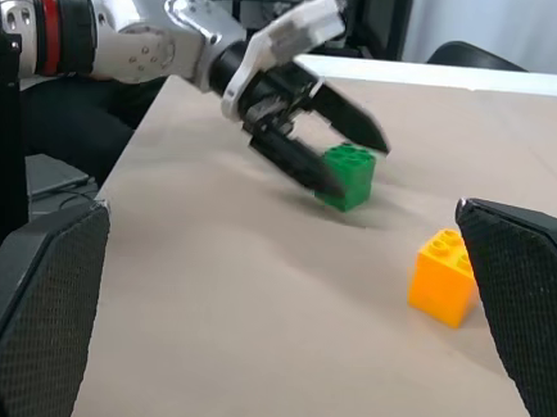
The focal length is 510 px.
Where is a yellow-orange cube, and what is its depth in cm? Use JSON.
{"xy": [443, 291], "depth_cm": 26.7}
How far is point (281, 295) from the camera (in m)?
0.288
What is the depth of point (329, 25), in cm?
34.2
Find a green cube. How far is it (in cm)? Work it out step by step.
Position in the image: (352, 163)
Edge pixels: (340, 209), (353, 145)
Apparent size = √((353 - 340)² + (209 - 145)²) = 65 px
Actual size ≈ 4.9 cm
Depth = focal length × actual size / apparent size = 510 × 4.9 / 65 = 38.4 cm
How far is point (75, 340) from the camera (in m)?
0.080
